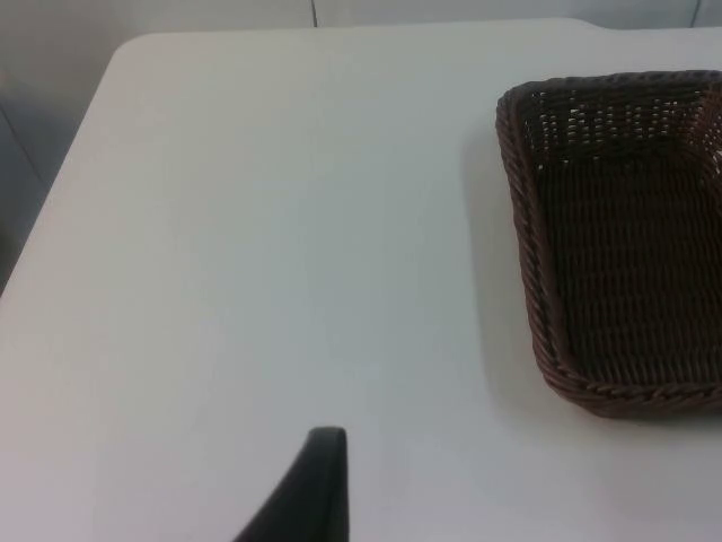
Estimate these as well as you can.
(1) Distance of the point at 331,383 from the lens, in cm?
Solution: 45.7 cm, roughly.
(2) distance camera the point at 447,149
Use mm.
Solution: It's 604 mm away.
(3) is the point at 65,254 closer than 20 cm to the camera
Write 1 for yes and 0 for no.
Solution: 0
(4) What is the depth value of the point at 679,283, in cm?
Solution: Its depth is about 48.7 cm.
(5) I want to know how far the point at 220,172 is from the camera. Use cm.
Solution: Somewhere near 60.0 cm.
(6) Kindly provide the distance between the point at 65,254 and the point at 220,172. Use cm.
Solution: They're about 14.2 cm apart.
